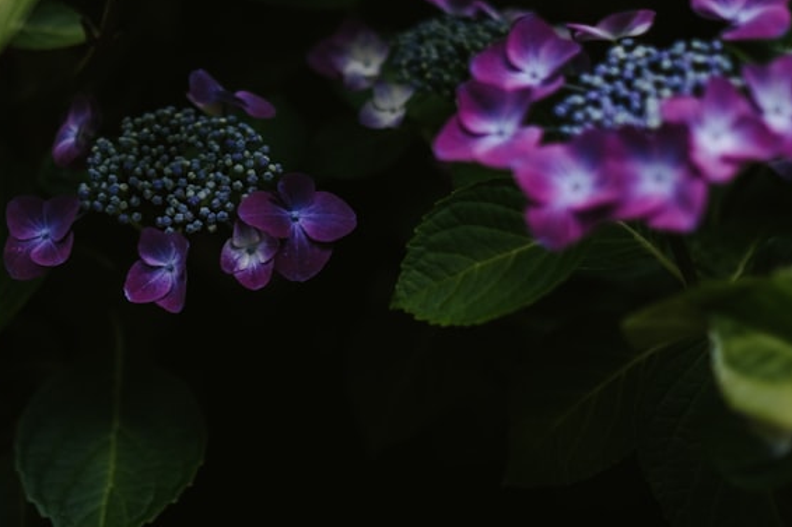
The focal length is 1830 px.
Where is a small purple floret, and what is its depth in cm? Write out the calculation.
Pixel: (38, 234)
Endpoints: (14, 277), (62, 195)
Apparent size = sqrt((62 - 14)^2 + (277 - 195)^2) = 95 px
Actual size ≈ 3.5 cm
Depth = focal length * actual size / apparent size = 1830 * 3.5 / 95 = 67.4 cm
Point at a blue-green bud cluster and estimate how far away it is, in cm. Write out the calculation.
Pixel: (177, 171)
Endpoints: (81, 182), (277, 164)
Apparent size = sqrt((277 - 81)^2 + (182 - 164)^2) = 197 px
Actual size ≈ 7.1 cm
Depth = focal length * actual size / apparent size = 1830 * 7.1 / 197 = 66.0 cm
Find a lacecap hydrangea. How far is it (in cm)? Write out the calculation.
Pixel: (181, 196)
Endpoints: (13, 199), (351, 210)
Apparent size = sqrt((351 - 13)^2 + (210 - 199)^2) = 338 px
Actual size ≈ 12.2 cm
Depth = focal length * actual size / apparent size = 1830 * 12.2 / 338 = 66.1 cm
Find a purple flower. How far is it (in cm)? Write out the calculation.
Pixel: (721, 129)
Endpoints: (679, 95), (763, 161)
Apparent size = sqrt((763 - 679)^2 + (161 - 95)^2) = 107 px
Actual size ≈ 3.2 cm
Depth = focal length * actual size / apparent size = 1830 * 3.2 / 107 = 54.7 cm
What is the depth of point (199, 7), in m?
0.854
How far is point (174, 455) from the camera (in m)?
0.685
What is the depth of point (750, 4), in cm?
59.9
